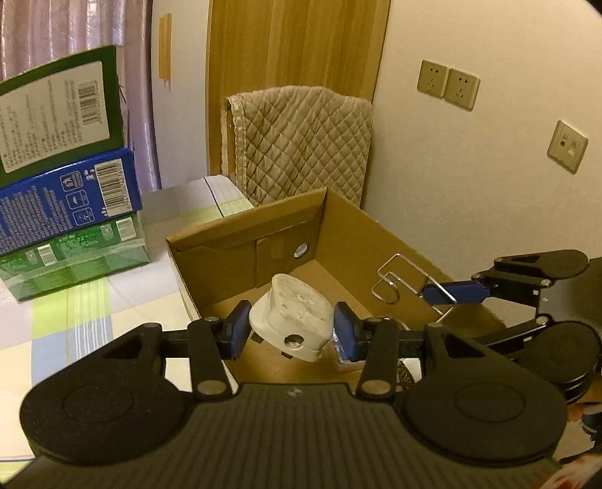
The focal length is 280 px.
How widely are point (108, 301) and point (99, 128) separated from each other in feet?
0.756

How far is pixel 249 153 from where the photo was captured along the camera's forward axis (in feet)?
1.807

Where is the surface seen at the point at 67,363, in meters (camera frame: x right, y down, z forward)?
(-0.285, 0.156, 0.240)

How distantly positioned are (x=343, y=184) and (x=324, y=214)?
0.405 meters

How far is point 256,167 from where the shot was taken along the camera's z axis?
22.85 inches

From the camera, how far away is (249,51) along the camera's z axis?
467 mm

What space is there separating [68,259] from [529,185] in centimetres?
86.7

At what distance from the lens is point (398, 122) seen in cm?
71.0

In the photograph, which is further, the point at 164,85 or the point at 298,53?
the point at 164,85

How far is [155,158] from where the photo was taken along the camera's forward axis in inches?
47.93

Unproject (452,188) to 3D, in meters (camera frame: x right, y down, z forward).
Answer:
(0.408, -0.131, 0.639)

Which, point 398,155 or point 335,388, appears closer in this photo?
point 335,388

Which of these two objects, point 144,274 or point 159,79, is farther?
point 159,79

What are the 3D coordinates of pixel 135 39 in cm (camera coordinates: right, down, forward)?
(-67.9, -85.2, 82.6)

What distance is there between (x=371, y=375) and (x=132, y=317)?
1.141ft

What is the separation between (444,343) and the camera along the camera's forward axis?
83mm

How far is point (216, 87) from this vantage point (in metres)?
0.481

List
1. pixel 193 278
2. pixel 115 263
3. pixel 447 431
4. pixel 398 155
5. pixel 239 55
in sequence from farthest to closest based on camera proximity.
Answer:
pixel 398 155 > pixel 239 55 > pixel 115 263 > pixel 193 278 > pixel 447 431

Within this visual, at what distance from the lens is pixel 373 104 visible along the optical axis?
0.755 m

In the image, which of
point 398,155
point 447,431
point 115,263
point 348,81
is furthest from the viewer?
point 398,155

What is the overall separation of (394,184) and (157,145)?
1.052 meters

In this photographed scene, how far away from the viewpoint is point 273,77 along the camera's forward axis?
0.533m

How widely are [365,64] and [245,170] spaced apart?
45.4cm
